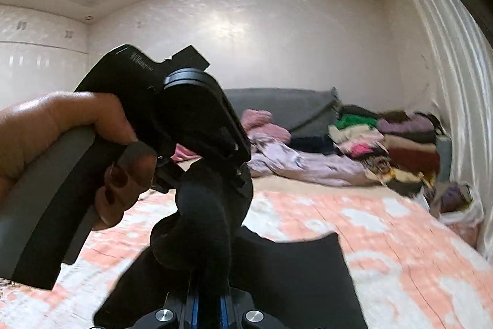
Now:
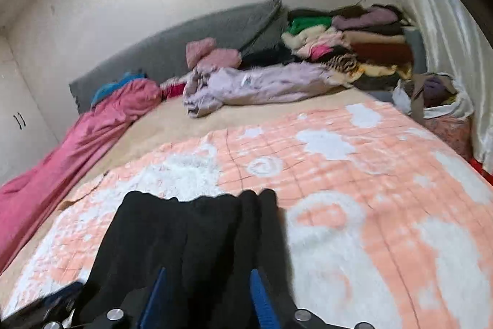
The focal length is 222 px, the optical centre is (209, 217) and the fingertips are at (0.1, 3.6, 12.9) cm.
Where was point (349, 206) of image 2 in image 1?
[388, 262]
